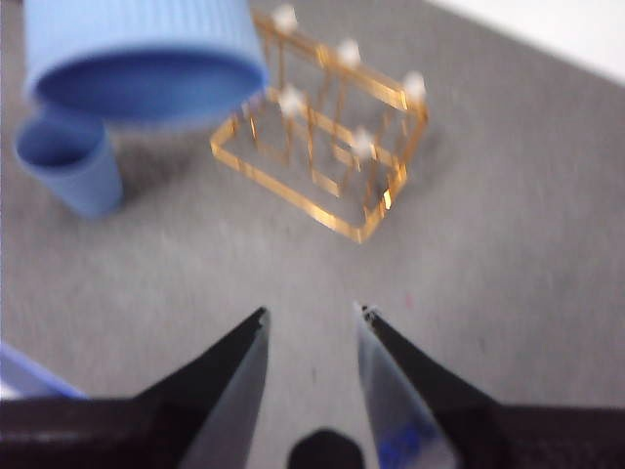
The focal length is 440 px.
- How far must the arm move sideways so the gripper is aligned with the held cup @ column 147, row 59?
- 9.9 cm to the left.
- how far forward must the claw go to be level with the held cup @ column 147, row 59
- About 15.9 cm.
